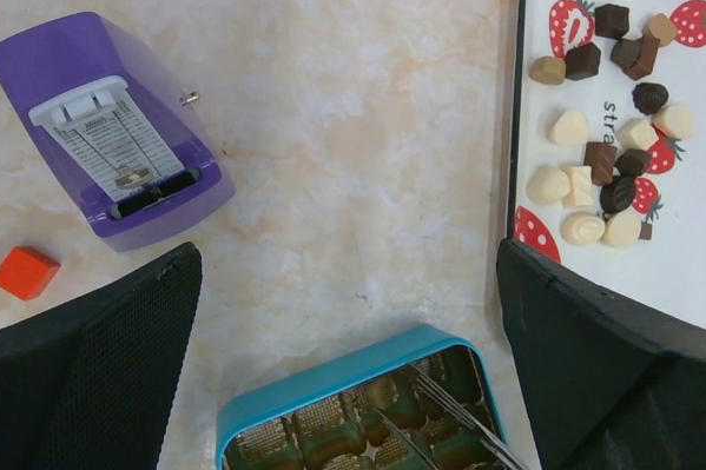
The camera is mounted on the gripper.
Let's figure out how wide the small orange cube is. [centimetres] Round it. Roughly 3 centimeters
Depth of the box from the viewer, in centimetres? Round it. Roughly 33 centimeters
